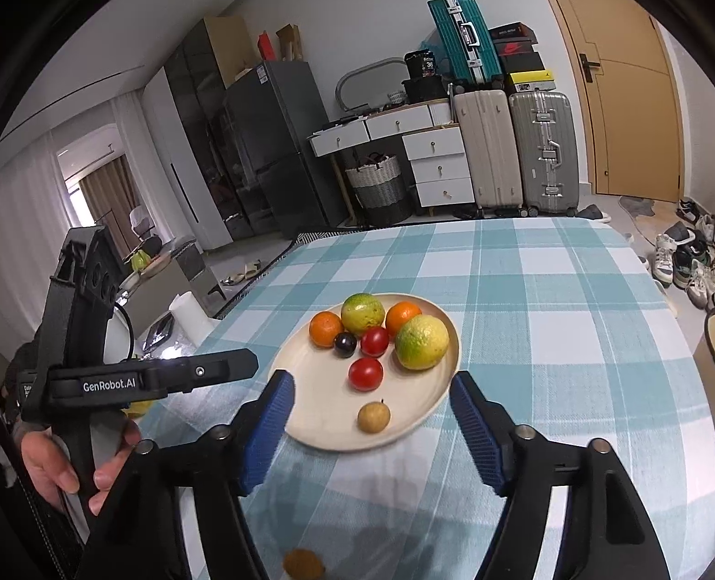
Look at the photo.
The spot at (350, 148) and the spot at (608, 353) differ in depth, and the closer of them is the spot at (608, 353).
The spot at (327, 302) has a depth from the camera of 433 mm.
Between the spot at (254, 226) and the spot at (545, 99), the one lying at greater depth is the spot at (254, 226).
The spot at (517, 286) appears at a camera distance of 320 mm.
